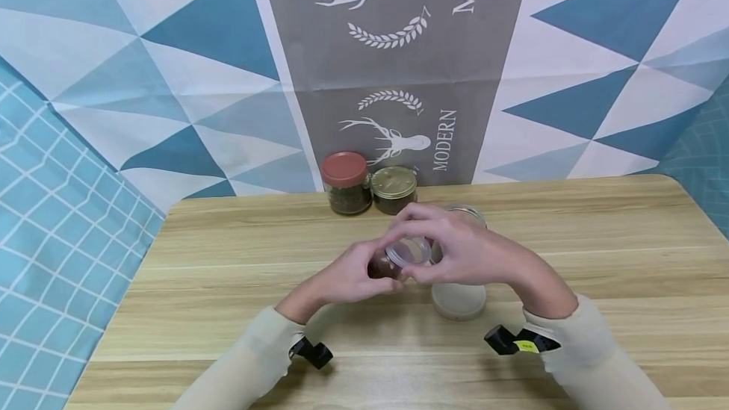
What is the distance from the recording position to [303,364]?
490 millimetres

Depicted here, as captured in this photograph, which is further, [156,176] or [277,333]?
[156,176]

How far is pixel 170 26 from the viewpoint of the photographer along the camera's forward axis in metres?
0.453

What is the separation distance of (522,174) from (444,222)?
0.402 meters

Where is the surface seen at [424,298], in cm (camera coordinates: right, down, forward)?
(9.5, 16.3, 54.1)

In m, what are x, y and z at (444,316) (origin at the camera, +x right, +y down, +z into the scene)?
(0.117, 0.181, 0.504)

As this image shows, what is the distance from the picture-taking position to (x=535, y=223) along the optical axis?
2.014ft

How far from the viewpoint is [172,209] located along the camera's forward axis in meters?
0.725

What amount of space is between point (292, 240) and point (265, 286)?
10.3 cm

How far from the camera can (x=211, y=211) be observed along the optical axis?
0.709m

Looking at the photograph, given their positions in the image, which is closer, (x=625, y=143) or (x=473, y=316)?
(x=473, y=316)

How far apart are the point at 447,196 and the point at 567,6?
37.7 centimetres

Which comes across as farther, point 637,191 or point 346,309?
point 637,191

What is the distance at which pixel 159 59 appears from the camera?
489 mm

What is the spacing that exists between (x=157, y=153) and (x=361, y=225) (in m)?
0.390

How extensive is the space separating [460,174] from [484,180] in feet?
0.182

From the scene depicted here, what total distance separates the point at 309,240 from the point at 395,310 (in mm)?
216

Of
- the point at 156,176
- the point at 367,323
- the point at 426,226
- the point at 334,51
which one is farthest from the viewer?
the point at 156,176

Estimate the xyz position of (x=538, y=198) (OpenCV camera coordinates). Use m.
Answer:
(0.335, -0.014, 0.664)

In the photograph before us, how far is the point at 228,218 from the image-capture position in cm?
69.1

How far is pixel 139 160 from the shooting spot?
0.627 metres

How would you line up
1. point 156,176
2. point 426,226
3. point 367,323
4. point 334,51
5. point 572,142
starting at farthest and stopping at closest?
point 156,176, point 572,142, point 367,323, point 334,51, point 426,226

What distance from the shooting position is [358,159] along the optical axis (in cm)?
60.2
